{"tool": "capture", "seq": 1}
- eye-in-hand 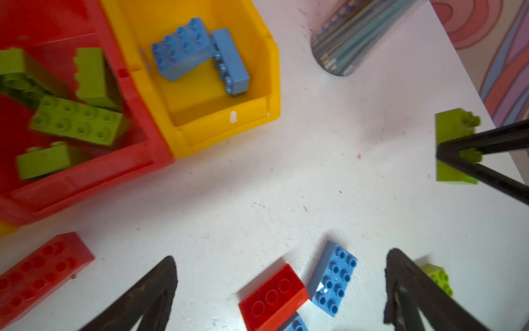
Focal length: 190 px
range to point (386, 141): 281 mm
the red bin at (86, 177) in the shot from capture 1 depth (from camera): 149 mm
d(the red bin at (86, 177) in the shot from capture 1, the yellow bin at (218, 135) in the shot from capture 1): 111 mm
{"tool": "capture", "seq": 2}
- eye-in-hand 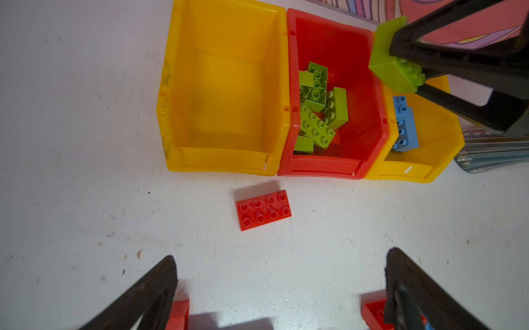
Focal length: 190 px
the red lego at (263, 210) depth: 222 mm
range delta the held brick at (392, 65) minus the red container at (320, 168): -71 mm
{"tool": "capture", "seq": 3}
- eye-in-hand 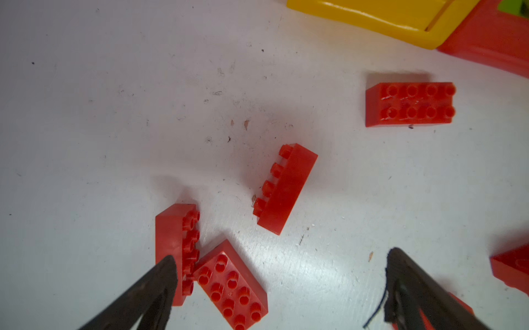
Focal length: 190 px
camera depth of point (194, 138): 162 mm
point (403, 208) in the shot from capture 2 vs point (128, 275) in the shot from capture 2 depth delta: 99 mm
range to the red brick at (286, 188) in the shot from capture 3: 138 mm
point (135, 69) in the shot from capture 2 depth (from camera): 240 mm
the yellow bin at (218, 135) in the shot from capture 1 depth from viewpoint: 186 mm
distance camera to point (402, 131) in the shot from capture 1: 292 mm
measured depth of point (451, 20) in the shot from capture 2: 116 mm
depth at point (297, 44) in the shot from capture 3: 162 mm
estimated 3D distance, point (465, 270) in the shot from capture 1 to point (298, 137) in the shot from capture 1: 309 mm
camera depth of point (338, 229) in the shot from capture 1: 237 mm
